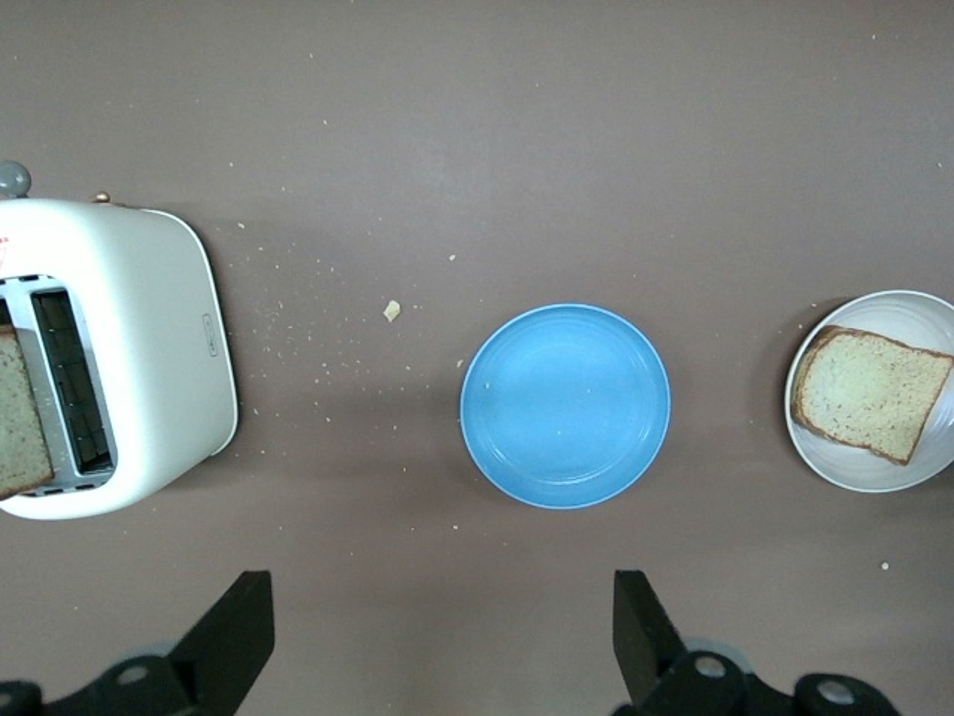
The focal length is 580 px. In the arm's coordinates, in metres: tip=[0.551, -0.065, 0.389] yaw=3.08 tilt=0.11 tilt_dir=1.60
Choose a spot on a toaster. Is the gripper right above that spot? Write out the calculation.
Toaster: at (108, 290)
Going straight down, the gripper lands at: (467, 349)
Gap right in the picture ≈ -0.236 m
Gap up in the picture ≈ 0.073 m
Picture right, in the arm's axes = (cos(yaw), sin(yaw)) = (cos(3.08), sin(3.08)) = (-0.998, 0.062)
Picture up, in the arm's axes = (-sin(yaw), cos(yaw)) = (-0.062, -0.998)
Move = gap right × picture right + gap up × picture up = -0.236 × (-0.998, 0.062) + 0.073 × (-0.062, -0.998) = (0.231, -0.087) m
New position = tip + move = (0.551, -0.065) + (0.231, -0.087) = (0.782, -0.152) m
Distance to move = √(0.231² + (-0.087)²) = 0.247 m
Lined up (within 0.02 m)? 0.247 ≥ 0.02, so no
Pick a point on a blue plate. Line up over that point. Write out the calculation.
Blue plate: at (564, 399)
Going straight down, the gripper lands at: (467, 349)
Gap right in the picture ≈ 0.092 m
Gap up in the picture ≈ -0.049 m
Picture right, in the arm's axes = (cos(yaw), sin(yaw)) = (cos(3.08), sin(3.08)) = (-0.998, 0.062)
Picture up, in the arm's axes = (-sin(yaw), cos(yaw)) = (-0.062, -0.998)
Move = gap right × picture right + gap up × picture up = 0.092 × (-0.998, 0.062) + (-0.049) × (-0.062, -0.998) = (-0.089, 0.055) m
New position = tip + move = (0.551, -0.065) + (-0.089, 0.055) = (0.462, -0.010) m
Distance to move = √((-0.089)² + 0.055²) = 0.105 m
Already lined up (within 0.02 m)? 0.105 ≥ 0.02, so no
